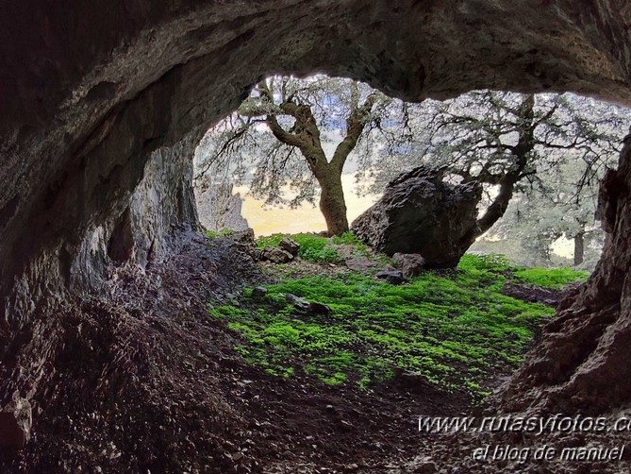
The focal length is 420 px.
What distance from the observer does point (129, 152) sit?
3.72 meters

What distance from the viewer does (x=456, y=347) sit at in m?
5.27

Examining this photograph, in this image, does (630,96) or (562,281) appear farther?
(562,281)

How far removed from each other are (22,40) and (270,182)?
10.5 m

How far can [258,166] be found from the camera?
42.0ft

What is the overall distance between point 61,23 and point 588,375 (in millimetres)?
3948

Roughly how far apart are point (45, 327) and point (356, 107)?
33.5ft

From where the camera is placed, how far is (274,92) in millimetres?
11798

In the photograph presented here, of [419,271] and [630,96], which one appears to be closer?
[630,96]

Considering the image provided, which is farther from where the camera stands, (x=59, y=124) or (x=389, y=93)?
(x=389, y=93)

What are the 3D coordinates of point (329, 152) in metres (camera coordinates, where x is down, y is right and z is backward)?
(-3.04, 0.51, -15.04)

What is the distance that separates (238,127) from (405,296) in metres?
7.09

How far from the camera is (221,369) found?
420 cm

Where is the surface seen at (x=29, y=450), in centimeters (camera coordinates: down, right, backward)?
(140, -188, -271)

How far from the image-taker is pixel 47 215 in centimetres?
337

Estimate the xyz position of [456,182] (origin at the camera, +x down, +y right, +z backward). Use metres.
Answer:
(-1.43, 3.71, -11.08)

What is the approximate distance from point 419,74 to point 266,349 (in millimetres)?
4090

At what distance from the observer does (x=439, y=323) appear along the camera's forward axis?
6.14 metres

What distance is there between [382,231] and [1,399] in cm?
824

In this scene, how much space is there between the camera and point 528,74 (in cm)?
551

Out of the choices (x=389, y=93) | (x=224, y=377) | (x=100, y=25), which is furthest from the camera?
(x=389, y=93)

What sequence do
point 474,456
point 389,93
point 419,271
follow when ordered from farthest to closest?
point 419,271 → point 389,93 → point 474,456

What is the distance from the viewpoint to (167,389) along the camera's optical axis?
3.54m
